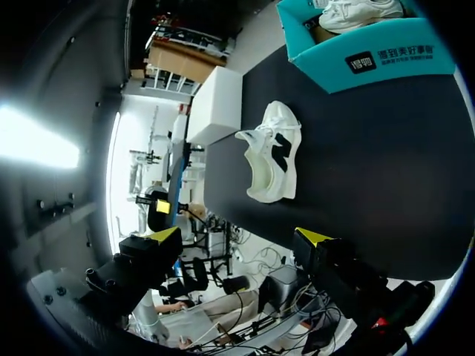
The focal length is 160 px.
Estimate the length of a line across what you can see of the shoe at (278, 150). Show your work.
Physical size ≈ 14.1 cm
Edge pixels: (246, 157), (298, 146)
Size in the image = √((298 − 246)² + (157 − 146)²) = 53 px
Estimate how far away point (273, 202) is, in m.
0.47
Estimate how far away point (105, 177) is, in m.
3.34
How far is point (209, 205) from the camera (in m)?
0.89
